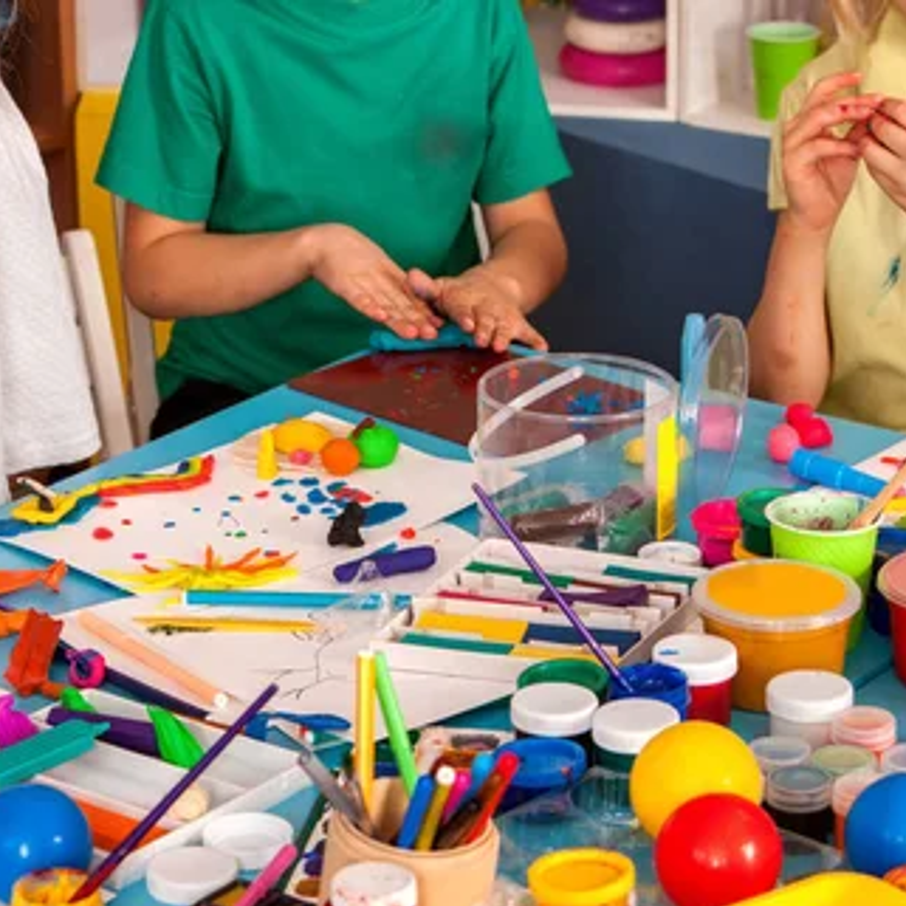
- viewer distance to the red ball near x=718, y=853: 5.3 ft
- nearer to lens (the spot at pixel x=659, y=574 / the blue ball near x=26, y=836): the blue ball near x=26, y=836
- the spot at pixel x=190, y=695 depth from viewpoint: 6.4 ft
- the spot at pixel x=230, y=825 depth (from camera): 5.8 ft
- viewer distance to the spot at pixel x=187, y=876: 5.6 ft
